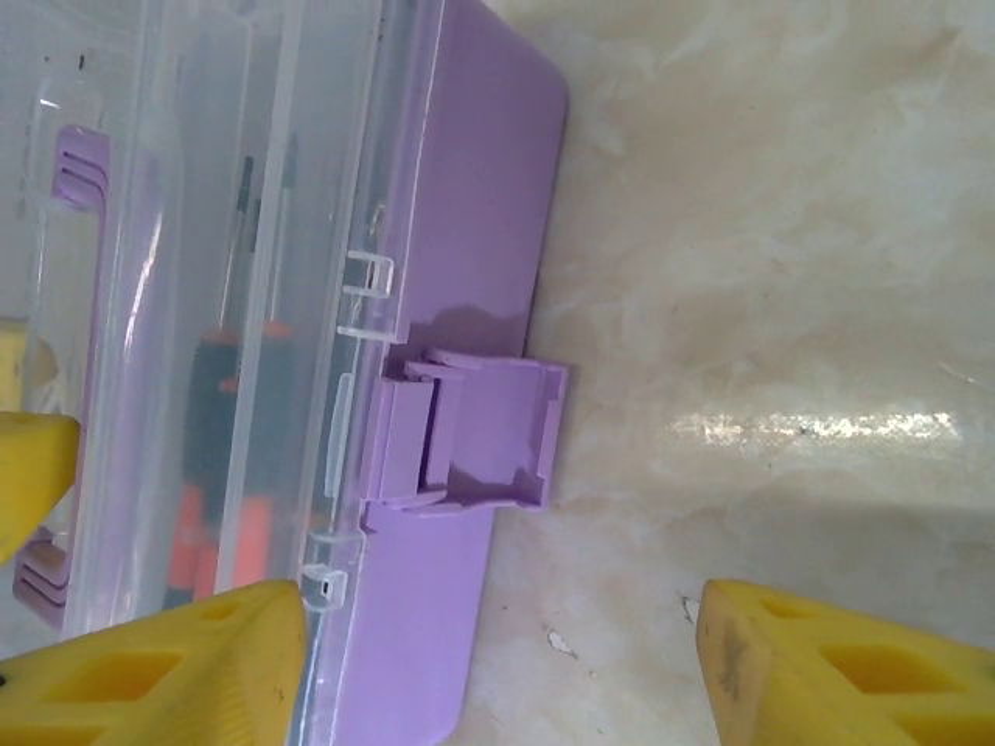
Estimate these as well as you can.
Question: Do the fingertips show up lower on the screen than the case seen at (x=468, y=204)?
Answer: yes

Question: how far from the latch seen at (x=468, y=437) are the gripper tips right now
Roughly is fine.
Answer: 92 mm

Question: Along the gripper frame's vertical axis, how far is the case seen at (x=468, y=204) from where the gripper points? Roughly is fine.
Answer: 42 mm up

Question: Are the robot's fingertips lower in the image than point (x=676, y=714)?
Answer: no

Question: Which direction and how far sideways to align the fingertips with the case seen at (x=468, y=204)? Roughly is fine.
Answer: 8 mm left

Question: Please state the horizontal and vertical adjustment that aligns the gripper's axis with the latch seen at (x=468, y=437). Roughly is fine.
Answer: 9 mm left, 23 mm down

